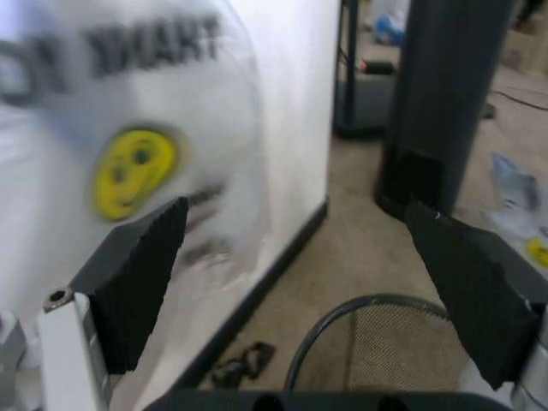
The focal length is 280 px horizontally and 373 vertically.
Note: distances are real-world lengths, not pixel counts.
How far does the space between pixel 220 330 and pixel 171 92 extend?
376mm

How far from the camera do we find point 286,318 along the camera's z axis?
61.2 cm

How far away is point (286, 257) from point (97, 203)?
49.4 centimetres

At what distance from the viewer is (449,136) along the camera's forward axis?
706mm

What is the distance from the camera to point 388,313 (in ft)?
2.013

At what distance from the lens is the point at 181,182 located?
30.3 cm

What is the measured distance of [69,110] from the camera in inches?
7.81

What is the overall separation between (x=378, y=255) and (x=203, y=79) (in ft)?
2.002

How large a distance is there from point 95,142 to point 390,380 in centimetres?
55.6

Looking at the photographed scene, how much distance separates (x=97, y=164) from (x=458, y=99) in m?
0.772

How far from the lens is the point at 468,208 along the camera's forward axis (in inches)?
34.76

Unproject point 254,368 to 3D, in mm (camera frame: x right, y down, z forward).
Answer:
(-33, 234, 538)

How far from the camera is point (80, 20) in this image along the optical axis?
198 millimetres

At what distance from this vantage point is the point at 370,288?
0.672 m

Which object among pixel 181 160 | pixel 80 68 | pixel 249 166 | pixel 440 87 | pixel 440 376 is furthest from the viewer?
pixel 440 87

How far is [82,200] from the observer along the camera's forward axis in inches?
8.36

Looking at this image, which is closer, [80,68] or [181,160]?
[80,68]

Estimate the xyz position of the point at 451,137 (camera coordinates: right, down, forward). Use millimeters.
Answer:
(461, -135, 706)

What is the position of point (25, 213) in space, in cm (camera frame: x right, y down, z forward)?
(-16.5, 0.3, 18.4)

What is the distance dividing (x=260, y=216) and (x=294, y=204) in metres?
0.221

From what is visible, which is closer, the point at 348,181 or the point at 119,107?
the point at 119,107

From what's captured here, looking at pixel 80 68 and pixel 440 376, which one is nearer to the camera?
pixel 80 68

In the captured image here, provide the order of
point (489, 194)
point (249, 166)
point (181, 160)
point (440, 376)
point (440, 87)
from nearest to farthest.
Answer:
point (181, 160), point (249, 166), point (440, 376), point (440, 87), point (489, 194)
